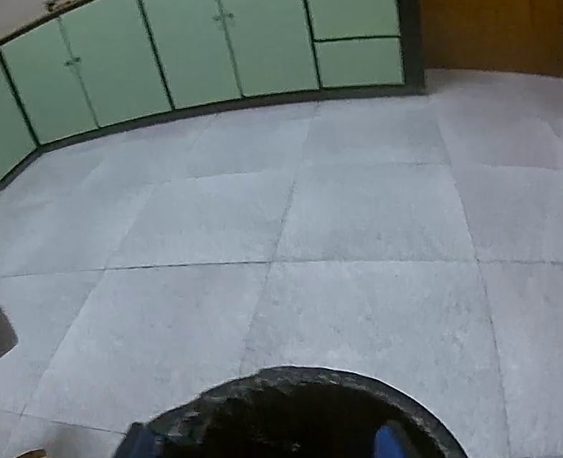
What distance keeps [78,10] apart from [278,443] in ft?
7.027

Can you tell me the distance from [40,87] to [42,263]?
4.293 feet

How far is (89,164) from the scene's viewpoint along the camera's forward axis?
1.935 meters

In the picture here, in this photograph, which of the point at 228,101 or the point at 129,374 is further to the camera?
the point at 228,101

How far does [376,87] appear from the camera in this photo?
185.4 cm

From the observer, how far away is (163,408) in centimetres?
74.1

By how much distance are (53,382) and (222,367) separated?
404 millimetres

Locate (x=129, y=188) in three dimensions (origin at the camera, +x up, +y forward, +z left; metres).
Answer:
(0.166, 1.574, 0.558)

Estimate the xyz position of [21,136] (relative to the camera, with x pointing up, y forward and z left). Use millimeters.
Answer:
(596, 2153, 1440)

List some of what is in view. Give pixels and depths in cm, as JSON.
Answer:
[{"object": "green cabinets", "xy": [193, 33], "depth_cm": 183.1}, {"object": "wide grey tiled floor", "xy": [372, 227], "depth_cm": 108.7}]

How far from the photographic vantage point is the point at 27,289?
117.0 centimetres

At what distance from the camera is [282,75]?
6.235 ft

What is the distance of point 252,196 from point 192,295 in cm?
43.2

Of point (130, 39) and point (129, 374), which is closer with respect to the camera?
point (129, 374)

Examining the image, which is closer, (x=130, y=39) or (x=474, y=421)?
(x=474, y=421)

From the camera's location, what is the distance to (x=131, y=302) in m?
1.017

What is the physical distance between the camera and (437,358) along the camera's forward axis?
729 mm

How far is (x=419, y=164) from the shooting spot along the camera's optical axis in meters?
1.331
